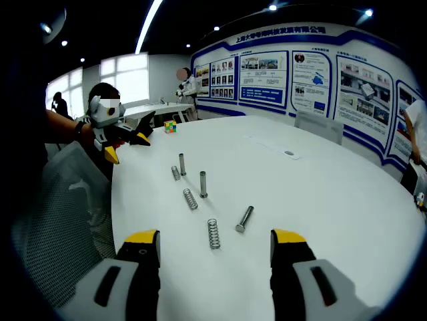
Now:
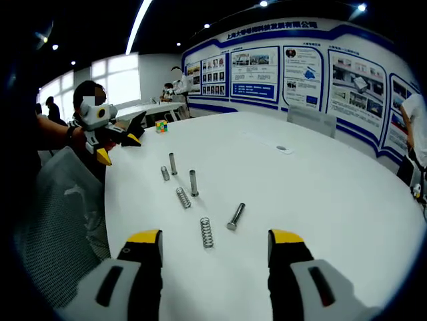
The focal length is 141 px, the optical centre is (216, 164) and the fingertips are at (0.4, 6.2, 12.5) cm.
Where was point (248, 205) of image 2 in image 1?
[256, 208]
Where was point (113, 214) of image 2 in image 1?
[118, 212]
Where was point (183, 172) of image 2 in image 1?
[191, 173]
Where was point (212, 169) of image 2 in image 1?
[221, 171]
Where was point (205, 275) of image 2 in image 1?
[210, 276]
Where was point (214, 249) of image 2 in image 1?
[220, 250]
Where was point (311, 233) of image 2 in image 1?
[315, 235]
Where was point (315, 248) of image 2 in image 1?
[318, 250]
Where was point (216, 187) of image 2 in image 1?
[224, 189]
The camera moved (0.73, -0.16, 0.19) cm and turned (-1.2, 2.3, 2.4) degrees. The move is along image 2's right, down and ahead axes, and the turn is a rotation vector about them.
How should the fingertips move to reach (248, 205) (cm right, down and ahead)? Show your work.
In image 1: (256, 208)
Lens distortion: small
With the camera's turn undone = (256, 208) rotated by (1.2, -2.3, -2.4) degrees = (251, 203)
Disparity in x = 251 − 248 = 3 px, too small to triangulate
Depth by eye ≈ 26.3 cm
Right of the camera ≈ 6.4 cm
Down from the camera ≈ 8.0 cm
Offset = (right, down, depth) − fingertips = (6.4, 8.0, 26.3) − (0.4, 6.2, 12.5) = (6.0, 1.8, 13.8) cm
Between the fingers? no
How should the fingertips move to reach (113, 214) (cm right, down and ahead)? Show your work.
In image 1: (118, 212)
Lens distortion: too large to triangulate
Depth by eye ≈ 22.3 cm
Right of the camera ≈ -21.5 cm
Down from the camera ≈ 10.3 cm
Offset = (right, down, depth) − fingertips = (-21.5, 10.3, 22.3) − (0.4, 6.2, 12.5) = (-21.9, 4.1, 9.8) cm
Between the fingers? no
